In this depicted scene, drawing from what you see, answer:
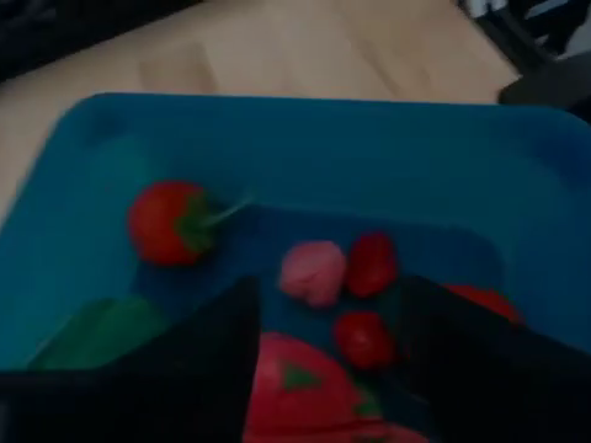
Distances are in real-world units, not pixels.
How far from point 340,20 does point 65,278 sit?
232mm

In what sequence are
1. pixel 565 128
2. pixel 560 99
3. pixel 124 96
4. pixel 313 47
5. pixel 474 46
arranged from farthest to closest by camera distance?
pixel 313 47 → pixel 474 46 → pixel 560 99 → pixel 124 96 → pixel 565 128

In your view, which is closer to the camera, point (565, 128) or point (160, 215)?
point (565, 128)

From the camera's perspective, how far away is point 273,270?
188 millimetres

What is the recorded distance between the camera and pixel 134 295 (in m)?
0.192

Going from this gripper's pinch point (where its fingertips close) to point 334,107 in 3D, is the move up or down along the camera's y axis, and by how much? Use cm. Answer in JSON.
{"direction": "up", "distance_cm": 6.4}

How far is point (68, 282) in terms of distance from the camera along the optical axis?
0.519 feet

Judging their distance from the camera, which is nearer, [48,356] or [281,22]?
[48,356]

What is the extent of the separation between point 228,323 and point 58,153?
12.5 centimetres

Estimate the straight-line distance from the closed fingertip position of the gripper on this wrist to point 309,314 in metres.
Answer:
0.069

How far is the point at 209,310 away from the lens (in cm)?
8.1

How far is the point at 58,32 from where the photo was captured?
0.922 feet

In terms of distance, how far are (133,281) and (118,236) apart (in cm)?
2.4

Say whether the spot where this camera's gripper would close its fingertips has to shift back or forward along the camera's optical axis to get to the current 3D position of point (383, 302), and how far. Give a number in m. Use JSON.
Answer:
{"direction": "forward", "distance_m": 0.063}

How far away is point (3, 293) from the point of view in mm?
134

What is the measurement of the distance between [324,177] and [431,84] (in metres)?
0.101

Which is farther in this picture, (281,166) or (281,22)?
(281,22)

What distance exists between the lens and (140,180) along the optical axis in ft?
0.631

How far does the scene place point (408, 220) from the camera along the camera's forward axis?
7.45 inches

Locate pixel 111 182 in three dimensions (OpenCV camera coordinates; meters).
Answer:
(-0.084, -0.018, 0.182)

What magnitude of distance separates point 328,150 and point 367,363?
0.285 feet

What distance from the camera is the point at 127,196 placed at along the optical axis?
0.189 m

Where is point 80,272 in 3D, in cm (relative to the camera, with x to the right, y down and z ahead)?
(-8.9, 2.1, 16.5)

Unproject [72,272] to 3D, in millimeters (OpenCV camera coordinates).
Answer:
(-91, 21, 161)

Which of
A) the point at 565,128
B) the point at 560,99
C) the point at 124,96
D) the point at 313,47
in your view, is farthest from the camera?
the point at 313,47

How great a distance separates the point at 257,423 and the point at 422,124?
118 mm

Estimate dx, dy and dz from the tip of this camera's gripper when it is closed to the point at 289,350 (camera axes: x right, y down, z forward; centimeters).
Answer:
(-1.2, 2.3, 2.4)
